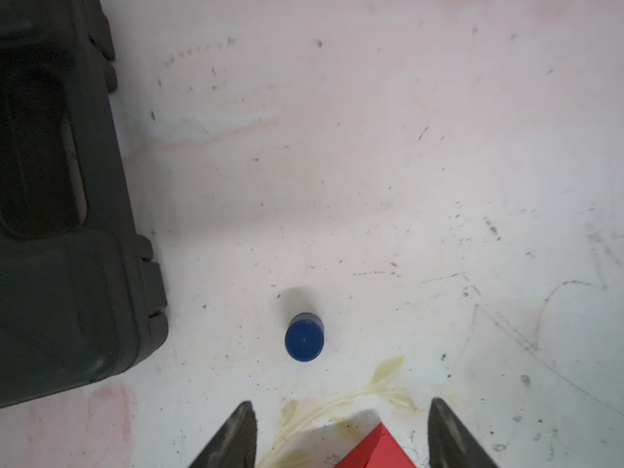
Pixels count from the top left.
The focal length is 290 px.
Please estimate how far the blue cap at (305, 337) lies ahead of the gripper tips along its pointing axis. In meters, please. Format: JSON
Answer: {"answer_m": 0.078}
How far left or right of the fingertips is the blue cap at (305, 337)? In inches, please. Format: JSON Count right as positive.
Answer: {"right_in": -0.9}
